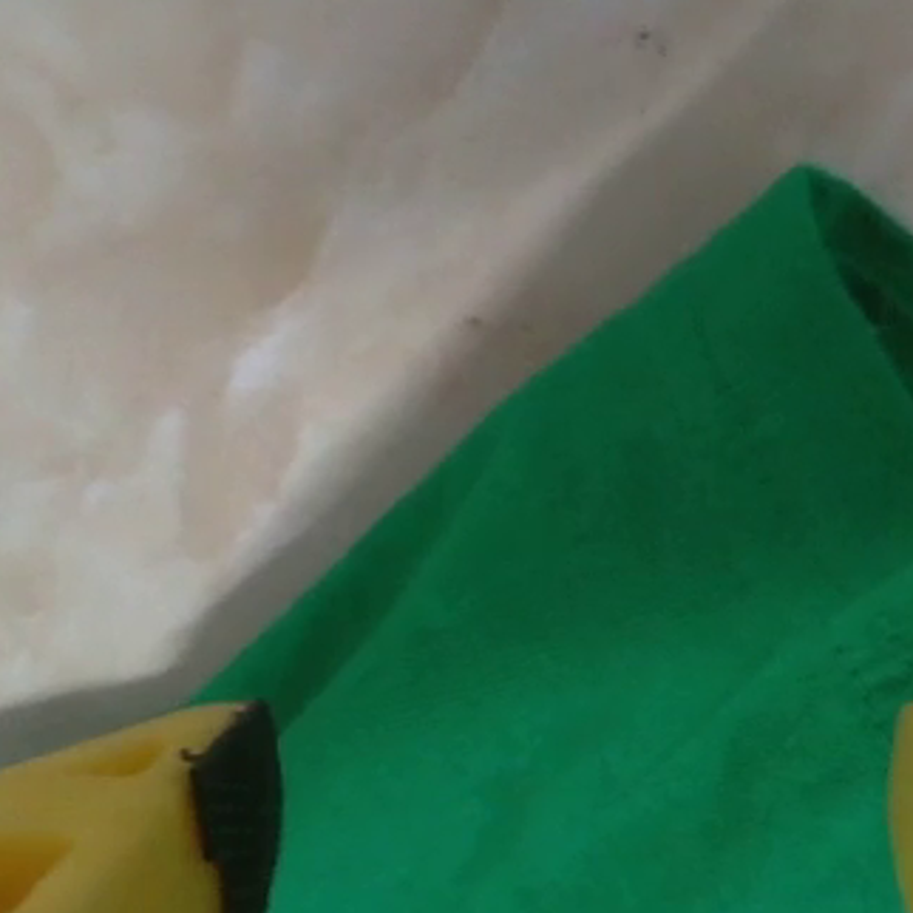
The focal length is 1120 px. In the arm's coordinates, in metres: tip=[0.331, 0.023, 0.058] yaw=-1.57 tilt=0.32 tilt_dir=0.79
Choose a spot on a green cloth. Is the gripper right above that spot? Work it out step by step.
Green cloth: at (591, 696)
Spot straight below the gripper: (661, 555)
Offset right in the picture ≈ -0.009 m
Offset up in the picture ≈ -0.019 m
Picture right, in the arm's axes = (cos(yaw), sin(yaw)) = (cos(-1.57), sin(-1.57)) = (0.001, -1.000)
Picture up, in the arm's axes = (-sin(yaw), cos(yaw)) = (1.000, 0.001)
Move = offset right * picture right + offset up * picture up = -0.009 * (0.001, -1.000) + (-0.019) * (1.000, 0.001) = (-0.019, 0.009) m
Target = tip + move = (0.331, 0.023) + (-0.019, 0.009) = (0.312, 0.032) m
Distance to move = sqrt((-0.019)^2 + 0.009^2) = 0.021 m
Lined up (within 0.02 m)? 0.021 >= 0.02, so no
